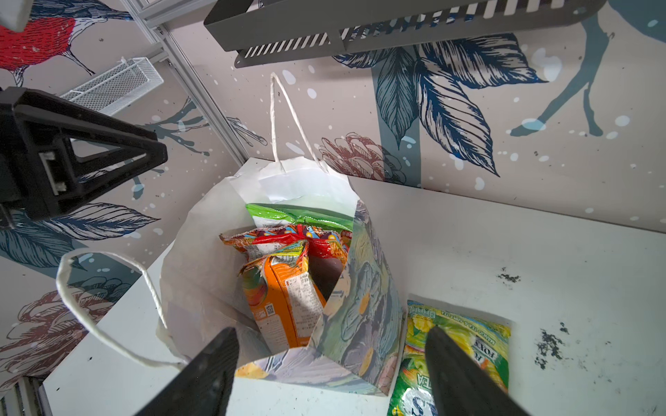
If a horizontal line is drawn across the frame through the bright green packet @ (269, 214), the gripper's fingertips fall below it.
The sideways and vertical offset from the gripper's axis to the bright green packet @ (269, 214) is 3.3 in to the left and 2.3 in down.
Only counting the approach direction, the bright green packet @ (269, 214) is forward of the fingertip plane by 8.1 in.
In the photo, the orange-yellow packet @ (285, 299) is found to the left of the gripper.
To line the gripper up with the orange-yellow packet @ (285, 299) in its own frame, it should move 2.1 in to the left and 4.8 in down.
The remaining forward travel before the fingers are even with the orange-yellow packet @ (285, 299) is 5.2 in.
